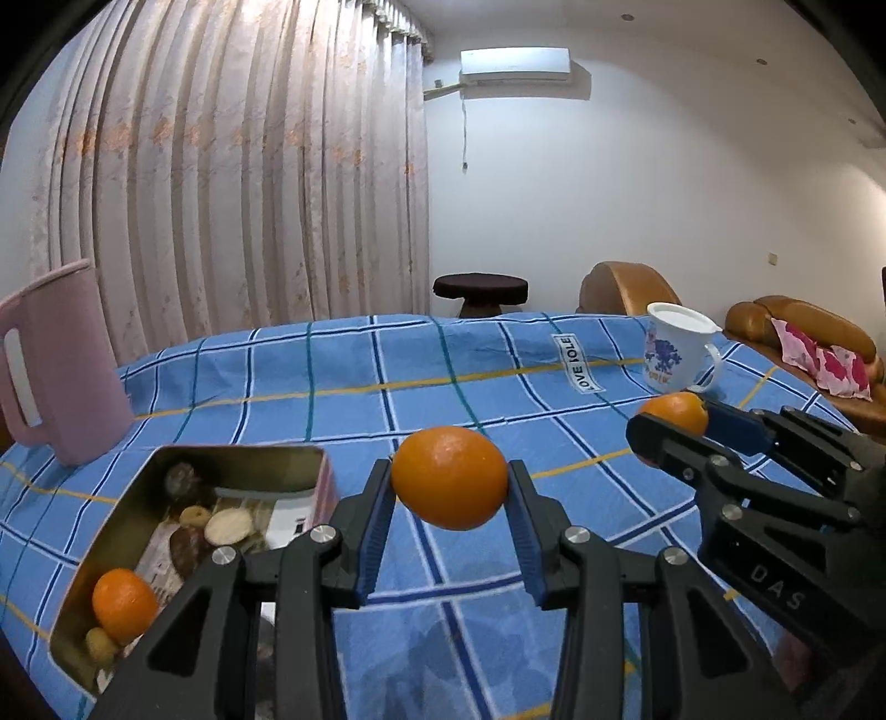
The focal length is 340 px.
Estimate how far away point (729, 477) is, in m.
0.077
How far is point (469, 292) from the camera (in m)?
2.043
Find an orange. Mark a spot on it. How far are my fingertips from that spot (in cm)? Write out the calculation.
Where the fingertips would meet: at (445, 470), depth ≈ 13.1 cm
Orange: at (447, 473), depth ≈ 10.1 cm
Ahead = object depth − fingertip depth = 10.1 − 13.1 = -3.0 cm
Right of the fingertips ≈ 0.1 cm
Down from the fingertips ≈ -0.7 cm
Distance = √(ahead² + right² + down²) = √((-3.0)² + 0.1² + (-0.7)²) = 3.1 cm
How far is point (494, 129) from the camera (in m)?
2.034
